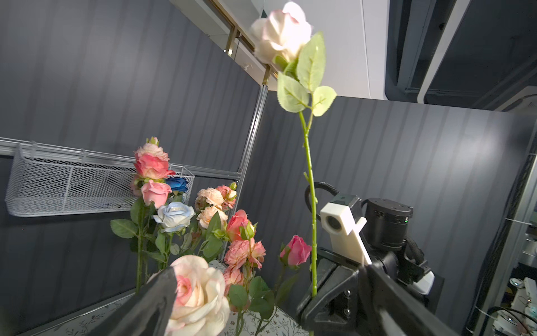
- Sharing only one half of the picture, left or right, which half would mostly show the pink rosebud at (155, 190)?
= left
- Mirror this picture across its vertical midline: is the pink rosebud now left or right of centre?
= right
